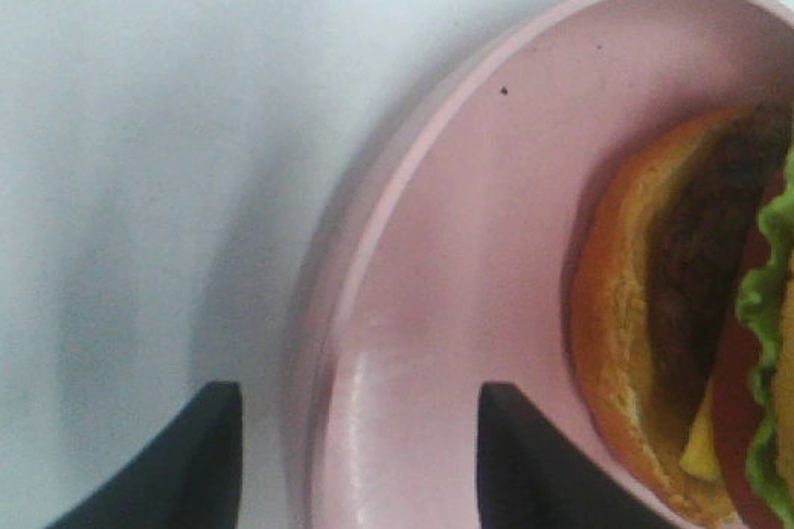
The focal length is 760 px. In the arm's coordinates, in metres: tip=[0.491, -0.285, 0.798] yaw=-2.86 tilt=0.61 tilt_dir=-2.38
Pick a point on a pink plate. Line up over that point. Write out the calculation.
Pink plate: at (454, 282)
Going straight down, the gripper lands at: (255, 375)
Error right in the image ≈ 0.047 m
Error up in the image ≈ 0.016 m
Image right, in the arm's axes = (cos(yaw), sin(yaw)) = (cos(-2.86), sin(-2.86)) = (-0.961, -0.278)
Image up, in the arm's axes = (-sin(yaw), cos(yaw)) = (0.278, -0.961)
Move = error right × image right + error up × image up = 0.047 × (-0.961, -0.278) + 0.016 × (0.278, -0.961) = (-0.041, -0.028) m
New position = tip + move = (0.491, -0.285) + (-0.041, -0.028) = (0.450, -0.313) m
Distance to move = √((-0.041)² + (-0.028)²) = 0.050 m
Lined up already (within 0.02 m)? 0.050 ≥ 0.02, so no
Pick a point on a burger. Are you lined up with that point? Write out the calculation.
Burger: at (729, 342)
Going straight down, the gripper lands at: (255, 375)
Error right in the image ≈ 0.082 m
Error up in the image ≈ 0.007 m
Image right, in the arm's axes = (cos(yaw), sin(yaw)) = (cos(-2.86), sin(-2.86)) = (-0.961, -0.278)
Image up, in the arm's axes = (-sin(yaw), cos(yaw)) = (0.278, -0.961)
Move = error right × image right + error up × image up = 0.082 × (-0.961, -0.278) + 0.007 × (0.278, -0.961) = (-0.077, -0.030) m
New position = tip + move = (0.491, -0.285) + (-0.077, -0.030) = (0.414, -0.315) m
Distance to move = √((-0.077)² + (-0.030)²) = 0.083 m
Lined up (within 0.02 m)? 0.083 ≥ 0.02, so no
